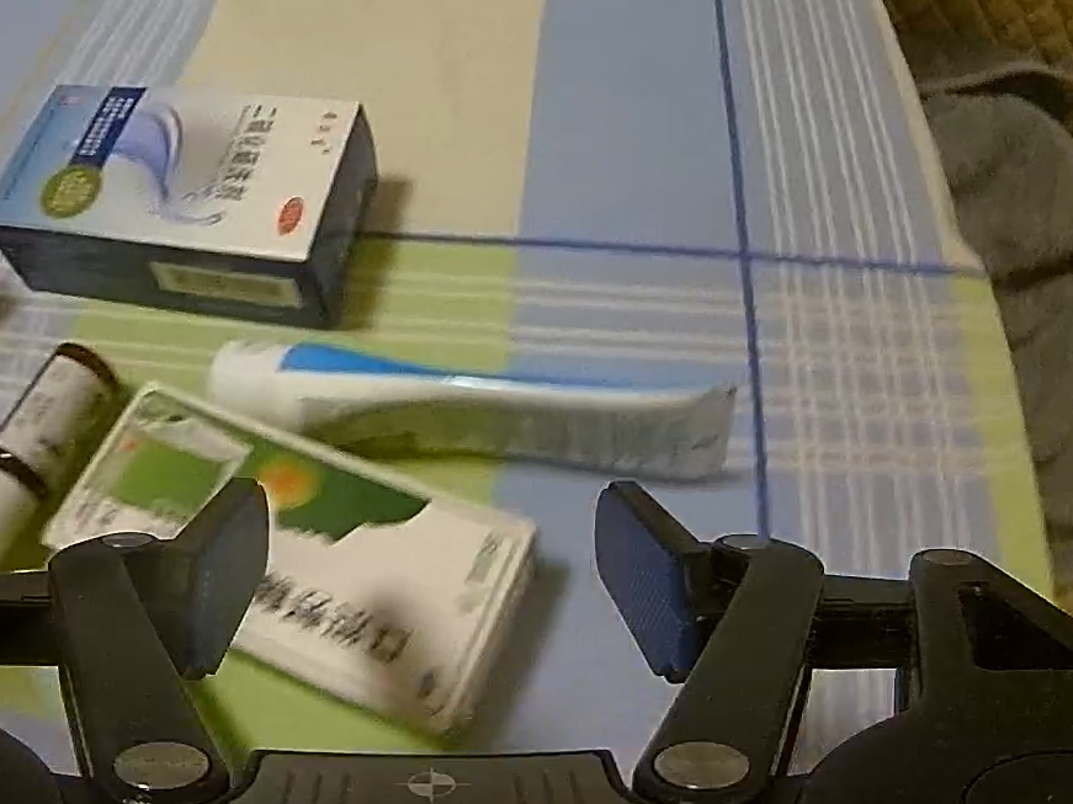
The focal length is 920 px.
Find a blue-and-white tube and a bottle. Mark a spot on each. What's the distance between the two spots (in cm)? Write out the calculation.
Blue-and-white tube: pixel (340, 397), depth ~ 23.9 cm
Bottle: pixel (73, 403), depth ~ 25.7 cm
Difference in the image plane ~ 8.3 cm
Depth difference = 25.7 - 23.9 = 1.8 cm
Straight-line distance = sqrt(difference in the image plane**2 + depth difference**2) = sqrt(8.3**2 + 1.8**2) = 8.5 cm
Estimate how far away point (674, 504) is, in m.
0.247
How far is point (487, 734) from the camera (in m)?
0.212
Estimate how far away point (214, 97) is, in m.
0.302
